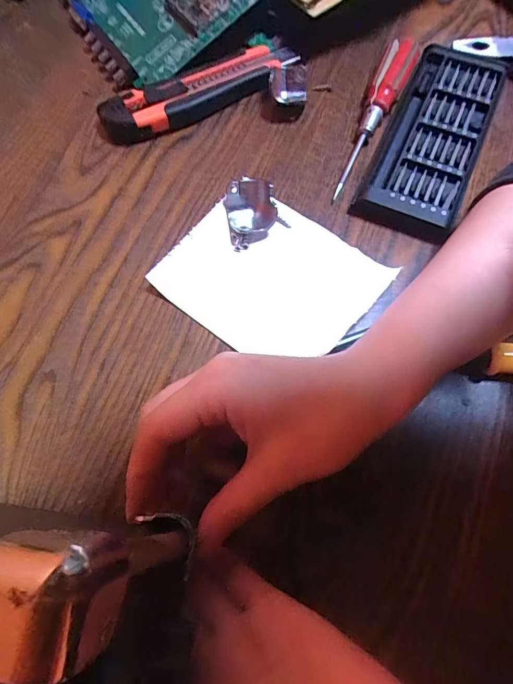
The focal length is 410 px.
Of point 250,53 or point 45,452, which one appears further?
point 250,53

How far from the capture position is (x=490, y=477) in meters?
0.227

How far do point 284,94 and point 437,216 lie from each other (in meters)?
0.157

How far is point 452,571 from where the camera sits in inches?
8.32

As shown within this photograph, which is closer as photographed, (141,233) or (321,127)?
(141,233)

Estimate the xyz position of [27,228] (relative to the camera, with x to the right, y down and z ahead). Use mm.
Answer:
(-162, -80, 288)

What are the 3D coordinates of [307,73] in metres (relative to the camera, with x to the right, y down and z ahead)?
(0.041, -0.214, 0.325)

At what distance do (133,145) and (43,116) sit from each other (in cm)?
8.5

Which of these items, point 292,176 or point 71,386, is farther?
point 292,176

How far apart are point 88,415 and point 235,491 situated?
117mm

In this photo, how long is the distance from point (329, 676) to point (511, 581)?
119 millimetres

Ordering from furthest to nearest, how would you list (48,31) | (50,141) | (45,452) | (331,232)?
(48,31) > (50,141) > (331,232) > (45,452)

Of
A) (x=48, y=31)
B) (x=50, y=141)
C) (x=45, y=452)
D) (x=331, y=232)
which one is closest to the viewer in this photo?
(x=45, y=452)

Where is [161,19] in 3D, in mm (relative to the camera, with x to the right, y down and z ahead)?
(-77, -262, 331)

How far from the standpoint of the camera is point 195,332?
260 millimetres

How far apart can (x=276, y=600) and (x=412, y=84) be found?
355 millimetres

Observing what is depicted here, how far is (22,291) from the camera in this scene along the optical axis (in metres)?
0.270

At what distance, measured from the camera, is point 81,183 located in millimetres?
301

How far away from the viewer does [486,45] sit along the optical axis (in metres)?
0.311

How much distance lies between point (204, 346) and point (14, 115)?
26.1cm

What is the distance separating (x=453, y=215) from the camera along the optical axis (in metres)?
0.277

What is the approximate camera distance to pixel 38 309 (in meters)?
0.266

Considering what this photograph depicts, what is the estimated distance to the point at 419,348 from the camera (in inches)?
7.45
